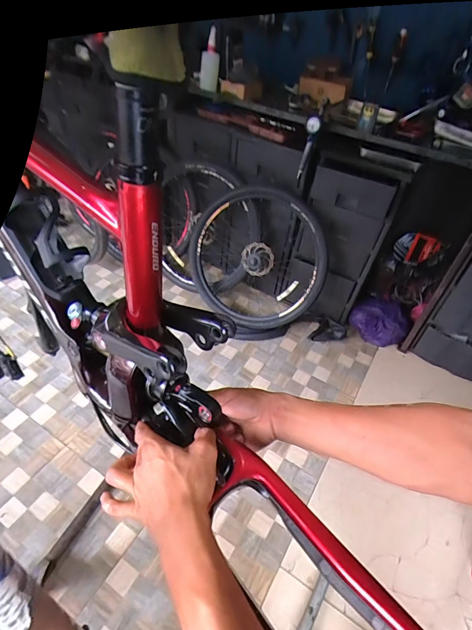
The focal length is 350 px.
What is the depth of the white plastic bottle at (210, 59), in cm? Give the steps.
Endpoints: (212, 25), (207, 91)
Physical size: about 28.9 cm
Size in pixels = sqrt((212 - 207)^2 + (91 - 25)^2) = 66 px
Distance = focal length * physical size / size in pixels = 350 * 28.9 / 66 = 153.3 cm
